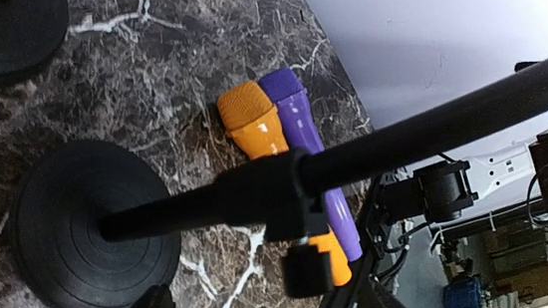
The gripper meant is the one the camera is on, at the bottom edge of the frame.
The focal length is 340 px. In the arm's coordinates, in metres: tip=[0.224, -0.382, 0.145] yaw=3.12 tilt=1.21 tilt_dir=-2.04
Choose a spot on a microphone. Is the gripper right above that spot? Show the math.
Microphone: pixel (280, 84)
Going straight down, the gripper lands at: (266, 301)
Gap right in the image ≈ 0.128 m
Gap up in the image ≈ 0.210 m
Image right, in the arm's axes = (cos(yaw), sin(yaw)) = (cos(3.12), sin(3.12)) = (-1.000, 0.022)
Image up, in the arm's axes = (-sin(yaw), cos(yaw)) = (-0.022, -1.000)
Move = gap right * image right + gap up * image up = 0.128 * (-1.000, 0.022) + 0.210 * (-0.022, -1.000) = (-0.133, -0.207) m
New position = tip + move = (0.224, -0.382) + (-0.133, -0.207) = (0.091, -0.589) m
Distance to move = sqrt((-0.133)^2 + (-0.207)^2) = 0.246 m
Lined up (within 0.02 m)? 0.246 >= 0.02, so no
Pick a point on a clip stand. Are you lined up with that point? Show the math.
Clip stand: pixel (8, 9)
Going straight down, the gripper lands at: (266, 301)
Gap right in the image ≈ -0.110 m
Gap up in the image ≈ 0.141 m
Image right, in the arm's axes = (cos(yaw), sin(yaw)) = (cos(3.12), sin(3.12)) = (-1.000, 0.022)
Image up, in the arm's axes = (-sin(yaw), cos(yaw)) = (-0.022, -1.000)
Move = gap right * image right + gap up * image up = -0.110 * (-1.000, 0.022) + 0.141 * (-0.022, -1.000) = (0.107, -0.143) m
New position = tip + move = (0.224, -0.382) + (0.107, -0.143) = (0.331, -0.525) m
Distance to move = sqrt(0.107^2 + (-0.143)^2) = 0.179 m
Lined up (within 0.02 m)? 0.179 >= 0.02, so no
